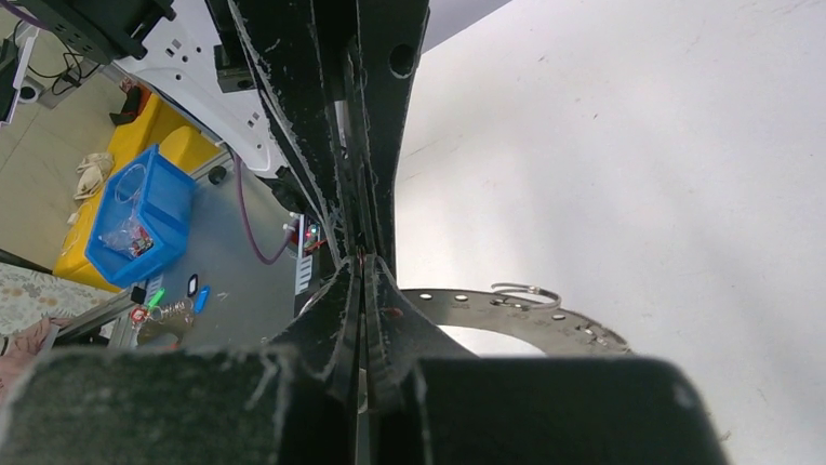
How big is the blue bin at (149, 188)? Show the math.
Physical size ≈ 24.0 cm
Opposite edges: (89, 260), (191, 181)
Size in pixels = √((191 - 89)² + (260 - 181)²) = 129 px
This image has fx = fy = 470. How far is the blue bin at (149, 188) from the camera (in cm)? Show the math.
Distance from the camera = focal length · physical size / size in pixels = 470 · 24.0 / 129 = 87.4 cm
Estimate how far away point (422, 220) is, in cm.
57.0
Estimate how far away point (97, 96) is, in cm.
310.6
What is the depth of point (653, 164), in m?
0.44
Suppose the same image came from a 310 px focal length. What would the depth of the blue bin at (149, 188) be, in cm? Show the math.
Distance from the camera = focal length · physical size / size in pixels = 310 · 24.0 / 129 = 57.7 cm
